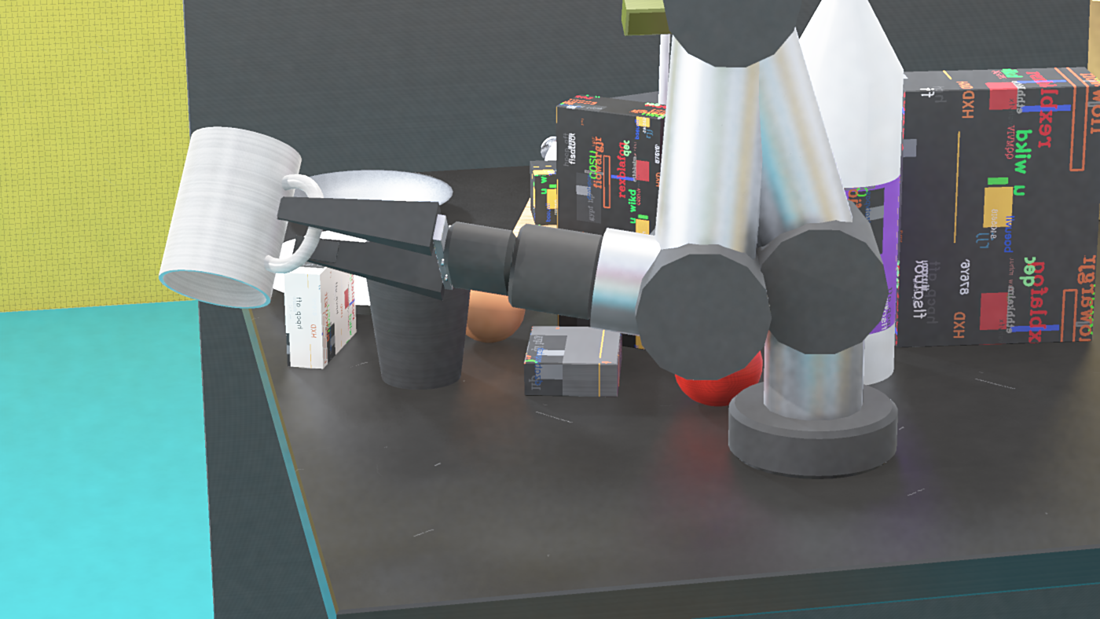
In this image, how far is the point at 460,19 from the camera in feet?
9.10

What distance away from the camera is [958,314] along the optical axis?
2157mm

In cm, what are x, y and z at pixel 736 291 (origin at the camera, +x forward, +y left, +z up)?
(183.4, -12.3, 1.2)

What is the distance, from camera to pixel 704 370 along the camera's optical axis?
1852mm

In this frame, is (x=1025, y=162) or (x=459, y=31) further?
(x=459, y=31)

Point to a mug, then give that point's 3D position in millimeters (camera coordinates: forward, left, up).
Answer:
[234, 218], at (1876, 213, 61)

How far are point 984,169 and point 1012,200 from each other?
34 mm

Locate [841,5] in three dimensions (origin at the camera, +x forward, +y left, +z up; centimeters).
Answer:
(201.5, -21.1, 22.0)

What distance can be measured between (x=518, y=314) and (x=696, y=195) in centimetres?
34.9

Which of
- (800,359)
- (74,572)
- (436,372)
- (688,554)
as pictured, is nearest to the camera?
(688,554)

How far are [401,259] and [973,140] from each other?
0.47m

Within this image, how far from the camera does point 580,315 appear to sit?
188.3cm

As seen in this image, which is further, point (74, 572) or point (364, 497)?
point (74, 572)

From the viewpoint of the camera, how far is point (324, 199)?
6.123ft

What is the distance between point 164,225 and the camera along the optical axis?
15.745ft

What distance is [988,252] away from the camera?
2143 millimetres

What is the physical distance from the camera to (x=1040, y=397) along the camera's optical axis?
2.05 m

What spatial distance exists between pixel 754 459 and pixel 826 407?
6.1 cm
